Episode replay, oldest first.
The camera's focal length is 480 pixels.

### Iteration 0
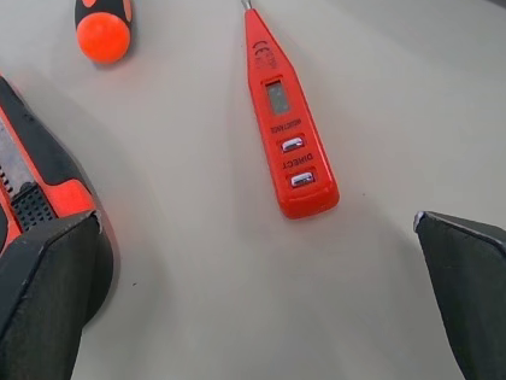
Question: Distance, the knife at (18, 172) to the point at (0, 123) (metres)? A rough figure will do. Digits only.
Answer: 0.03


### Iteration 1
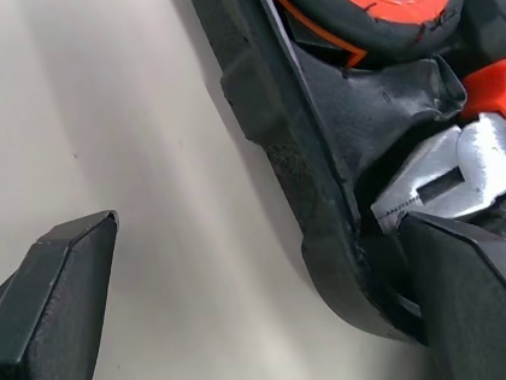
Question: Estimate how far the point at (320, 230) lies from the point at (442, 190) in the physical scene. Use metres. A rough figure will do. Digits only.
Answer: 0.03

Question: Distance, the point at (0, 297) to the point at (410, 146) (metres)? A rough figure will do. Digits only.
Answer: 0.09

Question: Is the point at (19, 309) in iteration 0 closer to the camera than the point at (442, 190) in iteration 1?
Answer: Yep.

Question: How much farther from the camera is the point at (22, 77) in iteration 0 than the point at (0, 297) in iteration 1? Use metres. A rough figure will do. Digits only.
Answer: 0.13

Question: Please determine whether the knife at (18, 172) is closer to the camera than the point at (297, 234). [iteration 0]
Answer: Nope.

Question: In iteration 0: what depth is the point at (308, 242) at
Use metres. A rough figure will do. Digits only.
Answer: 0.13

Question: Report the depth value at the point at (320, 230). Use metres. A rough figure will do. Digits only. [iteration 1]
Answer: 0.10

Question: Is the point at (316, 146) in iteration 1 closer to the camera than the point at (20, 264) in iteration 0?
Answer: Nope.

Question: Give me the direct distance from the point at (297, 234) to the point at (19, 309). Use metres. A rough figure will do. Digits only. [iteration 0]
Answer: 0.08

